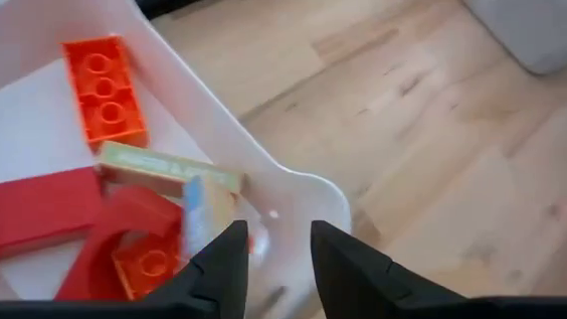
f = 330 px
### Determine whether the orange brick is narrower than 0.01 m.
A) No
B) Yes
A

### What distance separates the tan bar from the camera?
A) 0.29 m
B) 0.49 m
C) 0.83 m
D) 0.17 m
D

